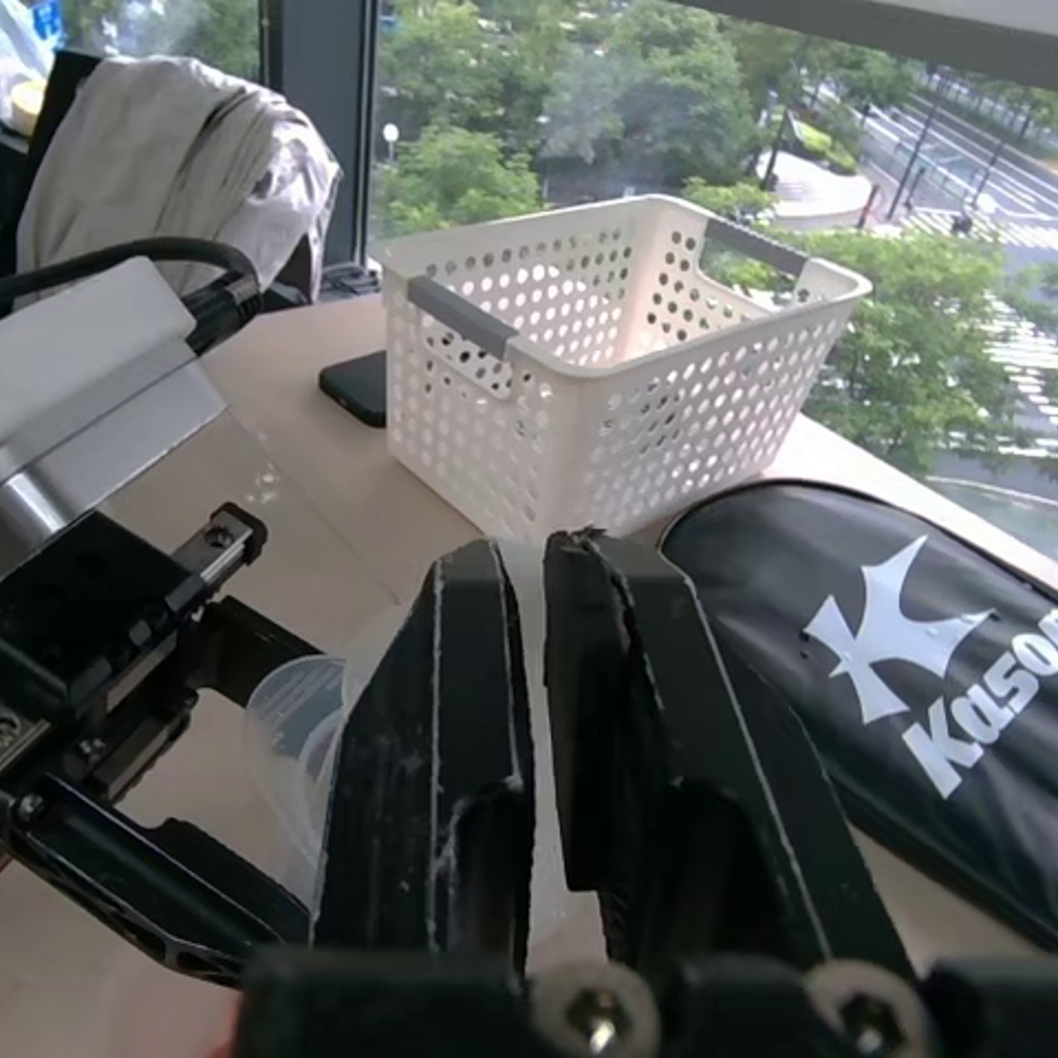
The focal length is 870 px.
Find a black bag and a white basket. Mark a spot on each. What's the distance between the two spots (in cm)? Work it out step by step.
Black bag: at (975, 710), depth ≈ 34.3 cm
White basket: at (578, 380), depth ≈ 36.7 cm
Difference in the image plane ≈ 20.6 cm
Depth difference = 36.7 − 34.3 = 2.4 cm
Straight-line distance = √(difference in the image plane² + depth difference²) = √(20.6² + 2.4²) = 20.7 cm
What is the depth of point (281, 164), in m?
0.835
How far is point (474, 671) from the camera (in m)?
0.067
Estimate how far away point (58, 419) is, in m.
0.120
